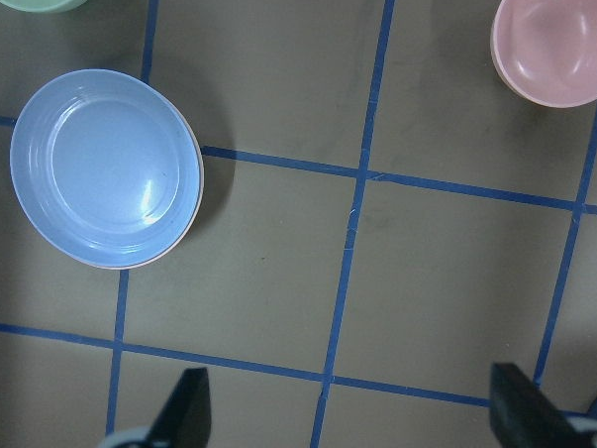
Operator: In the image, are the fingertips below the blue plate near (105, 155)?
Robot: Yes.
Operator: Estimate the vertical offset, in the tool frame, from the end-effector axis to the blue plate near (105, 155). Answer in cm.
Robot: Move 7.9cm up.
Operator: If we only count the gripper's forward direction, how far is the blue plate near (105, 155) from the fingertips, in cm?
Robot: 34.7cm forward.
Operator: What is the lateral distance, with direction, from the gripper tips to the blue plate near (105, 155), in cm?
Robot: Probably 23.7cm to the left.
